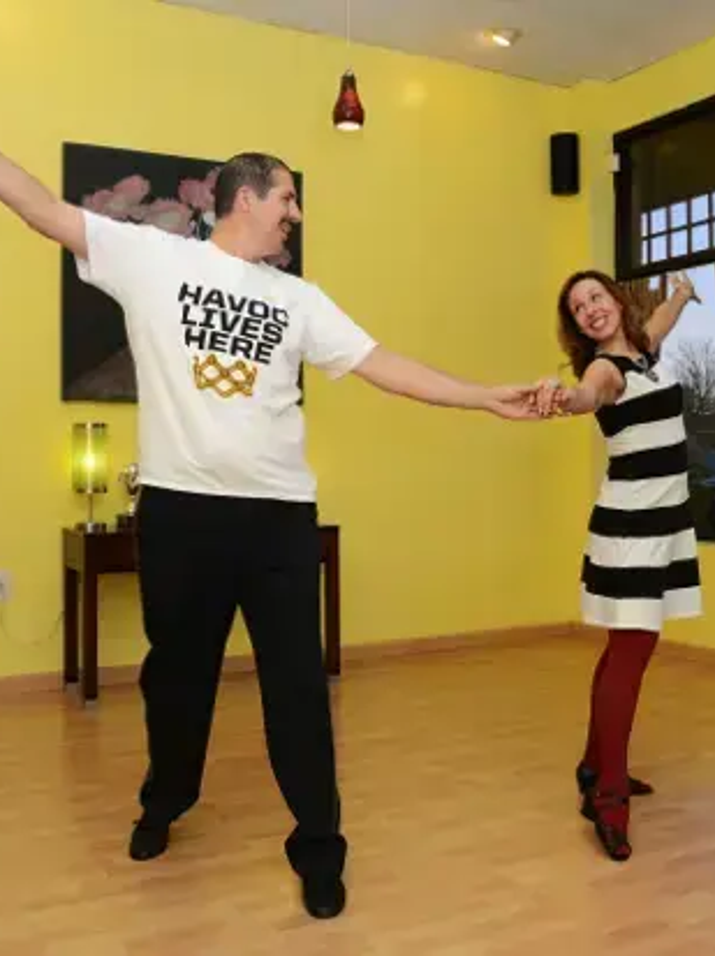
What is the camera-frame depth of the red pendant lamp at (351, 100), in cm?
461.5
